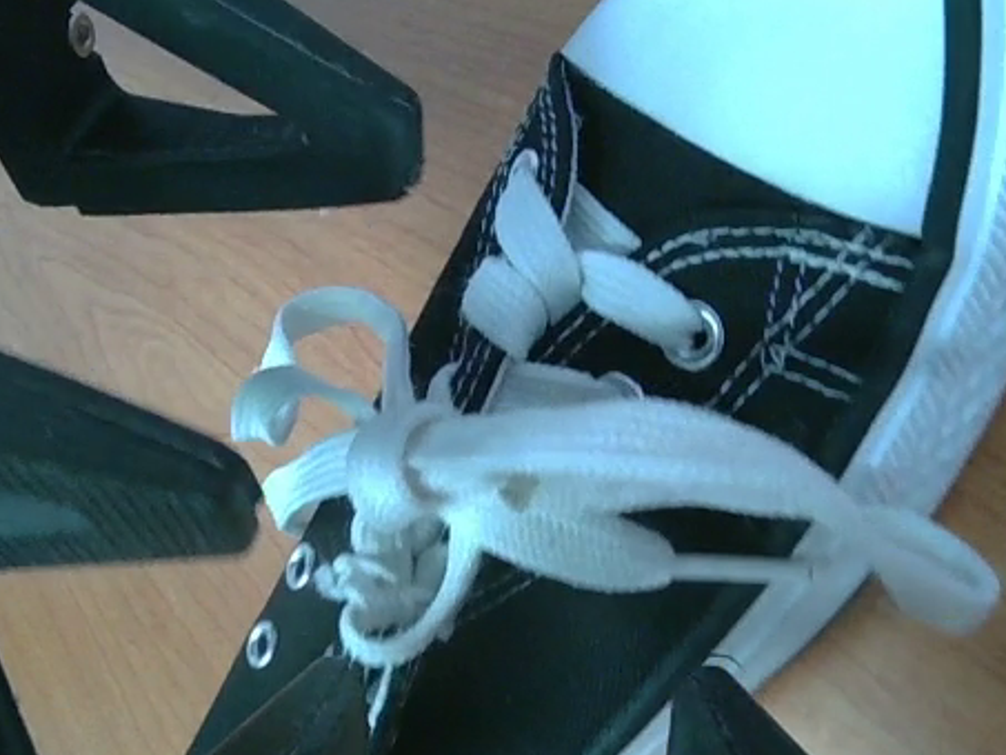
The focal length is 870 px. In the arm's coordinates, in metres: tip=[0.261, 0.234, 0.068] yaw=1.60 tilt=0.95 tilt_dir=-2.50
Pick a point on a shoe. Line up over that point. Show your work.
Shoe: pixel (725, 323)
Where the gripper would land: (676, 701)
Offset right in the picture ≈ 0.014 m
Offset up in the picture ≈ 0.050 m
Picture right, in the arm's axes = (cos(yaw), sin(yaw)) = (cos(1.60), sin(1.60)) = (-0.029, 1.000)
Picture up, in the arm's axes = (-sin(yaw), cos(yaw)) = (-1.000, -0.029)
Move = offset right × picture right + offset up × picture up = 0.014 × (-0.029, 1.000) + 0.050 × (-1.000, -0.029) = (-0.050, 0.013) m
Goal = tip + move = (0.261, 0.234) + (-0.050, 0.013) = (0.211, 0.247) m
Length of the move = √((-0.050)² + 0.013²) = 0.052 m
Lined up before moving (within 0.02 m)? 0.052 ≥ 0.02, so no
